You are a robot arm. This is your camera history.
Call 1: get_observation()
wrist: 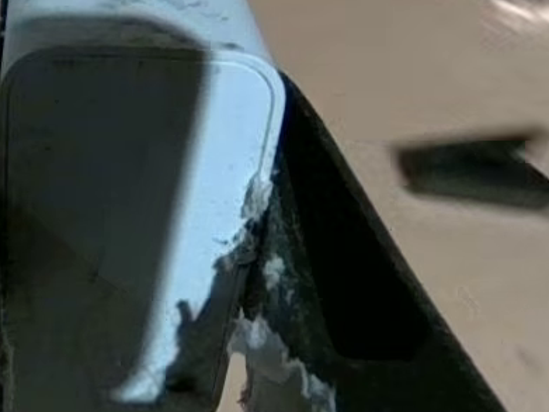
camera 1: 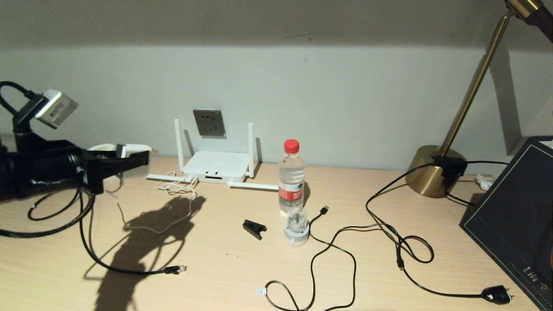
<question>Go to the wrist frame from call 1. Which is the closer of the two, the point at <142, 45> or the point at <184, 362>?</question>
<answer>The point at <142, 45>.</answer>
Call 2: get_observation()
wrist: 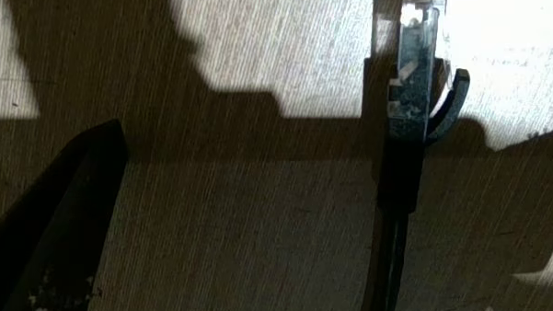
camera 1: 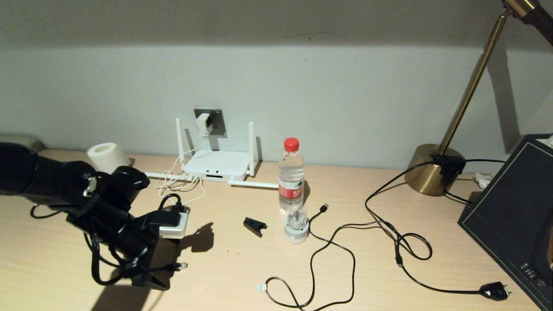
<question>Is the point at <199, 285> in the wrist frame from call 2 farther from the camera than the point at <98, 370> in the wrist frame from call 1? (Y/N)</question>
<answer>Y.</answer>
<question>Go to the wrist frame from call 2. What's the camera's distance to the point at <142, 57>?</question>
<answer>13.9 cm.</answer>
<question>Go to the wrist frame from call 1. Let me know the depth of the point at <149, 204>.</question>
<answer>10.9 cm.</answer>
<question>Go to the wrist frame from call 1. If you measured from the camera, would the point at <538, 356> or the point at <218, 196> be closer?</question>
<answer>The point at <218, 196>.</answer>
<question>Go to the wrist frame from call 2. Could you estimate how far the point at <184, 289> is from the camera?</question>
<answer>15.7 cm.</answer>
